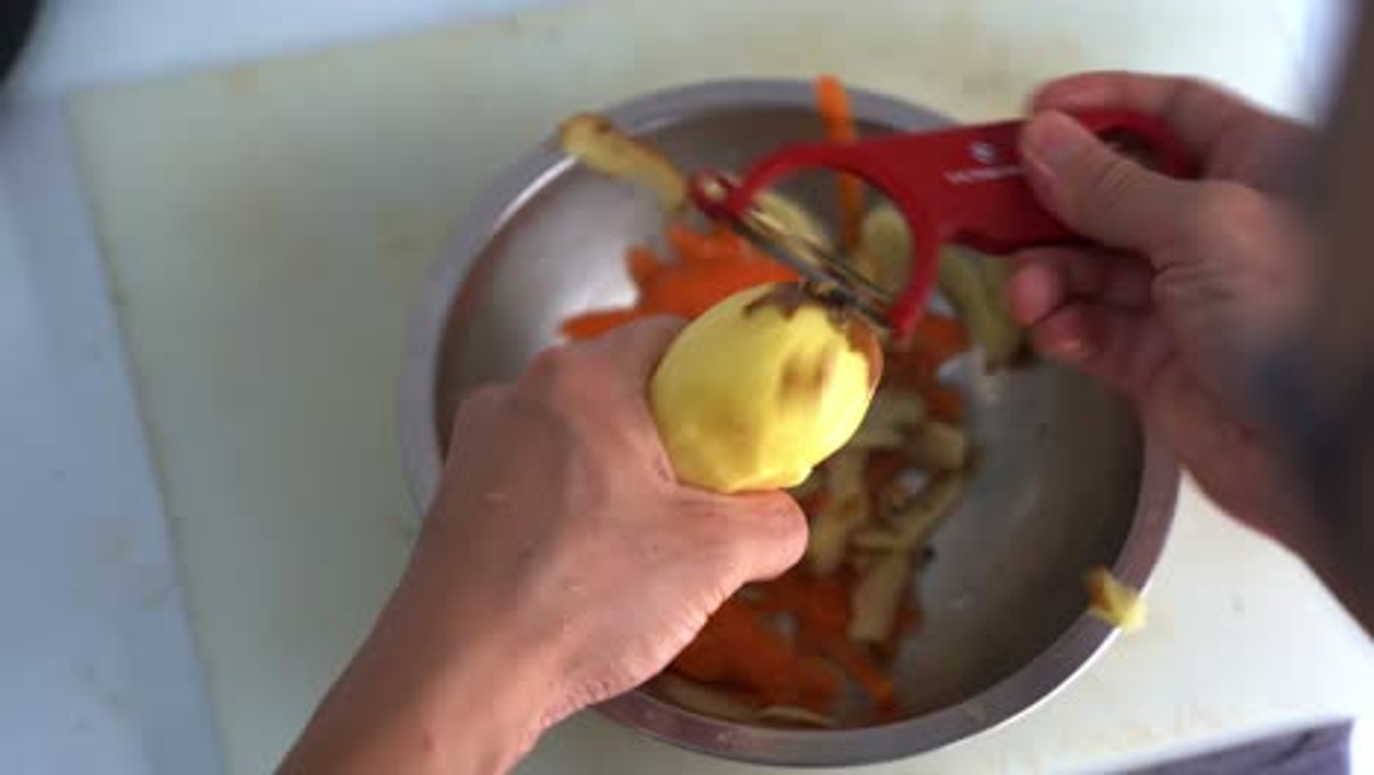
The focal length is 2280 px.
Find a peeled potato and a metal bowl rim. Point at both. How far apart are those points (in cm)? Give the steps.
Peeled potato: pixel (764, 388), depth ≈ 62.4 cm
Metal bowl rim: pixel (641, 703), depth ≈ 68.8 cm
Difference across the image ≈ 10.1 cm
Depth difference = 68.8 - 62.4 = 6.4 cm
Distance = √(difference across the image² + depth difference²) = √(10.1² + 6.4²) = 12.0 cm
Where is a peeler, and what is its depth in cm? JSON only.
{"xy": [926, 201], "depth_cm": 70.1}
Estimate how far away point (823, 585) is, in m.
0.76
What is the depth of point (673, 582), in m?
0.62
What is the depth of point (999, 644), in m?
0.75
